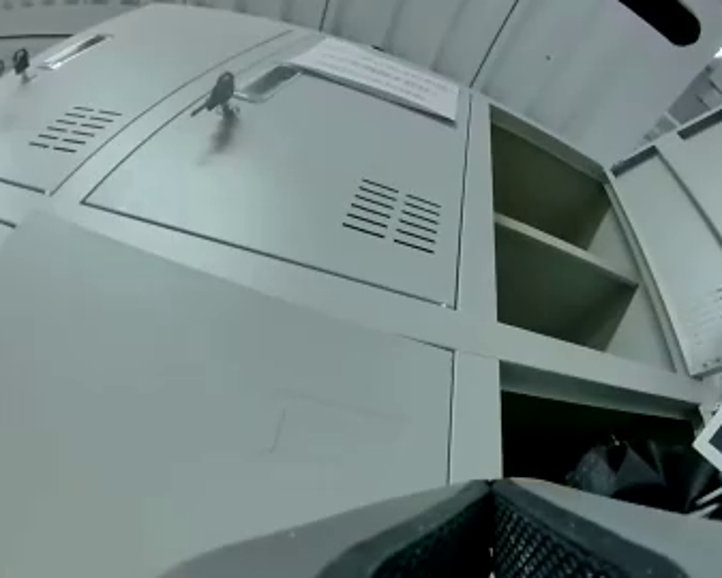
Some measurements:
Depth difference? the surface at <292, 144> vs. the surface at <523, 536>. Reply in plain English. I'd say 0.207 m.
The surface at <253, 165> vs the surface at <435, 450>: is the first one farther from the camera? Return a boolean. true
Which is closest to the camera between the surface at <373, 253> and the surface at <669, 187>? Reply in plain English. It's the surface at <373, 253>.
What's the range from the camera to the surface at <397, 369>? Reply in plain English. I'd estimate 0.170 m.
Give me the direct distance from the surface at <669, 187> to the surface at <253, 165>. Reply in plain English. Looks like 0.546 m.
